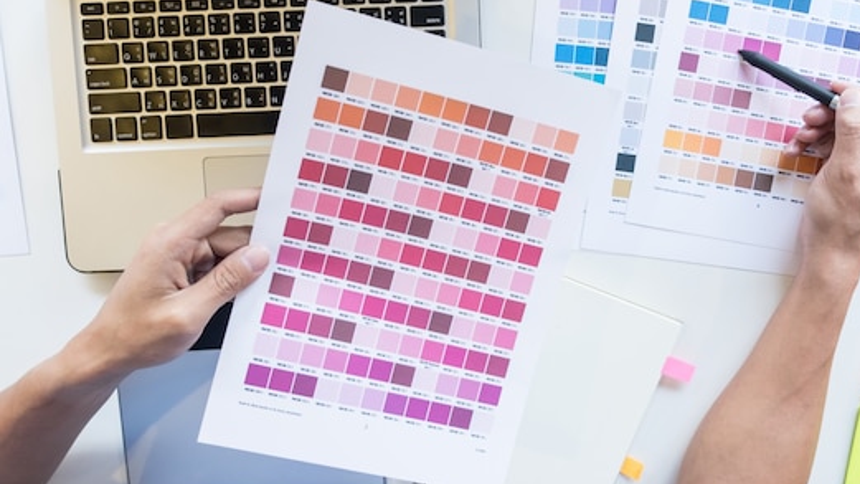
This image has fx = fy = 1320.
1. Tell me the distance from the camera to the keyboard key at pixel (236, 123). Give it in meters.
0.982
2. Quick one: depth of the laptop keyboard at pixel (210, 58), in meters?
0.981
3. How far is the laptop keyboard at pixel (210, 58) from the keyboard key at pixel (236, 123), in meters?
0.052
